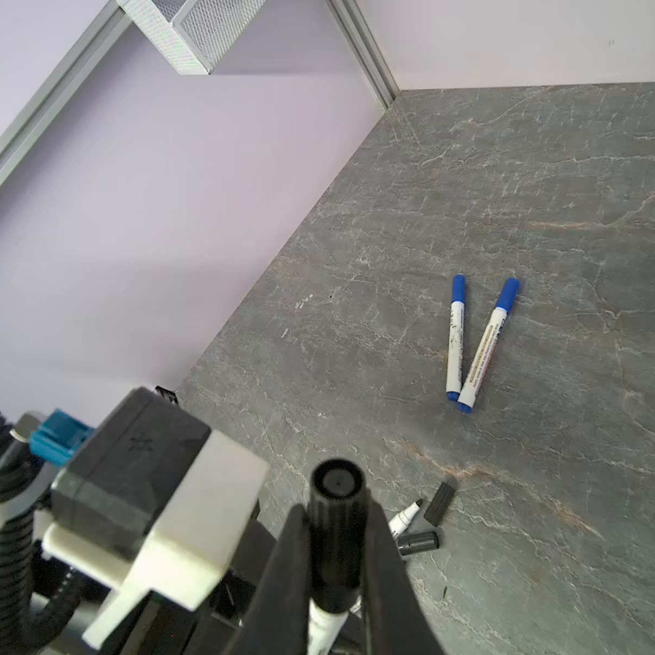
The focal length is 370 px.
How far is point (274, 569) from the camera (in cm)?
6.9
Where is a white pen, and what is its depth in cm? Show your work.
Pixel: (474, 380)
Edge pixels: (462, 410), (513, 278)
Size in the image = sqrt((513 - 462)^2 + (410 - 278)^2) = 142 px
Actual size ≈ 13.9 cm
Depth = focal length * actual size / size in the image = 370 * 13.9 / 142 = 36.2 cm
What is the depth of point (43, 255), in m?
0.552
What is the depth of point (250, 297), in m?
0.694
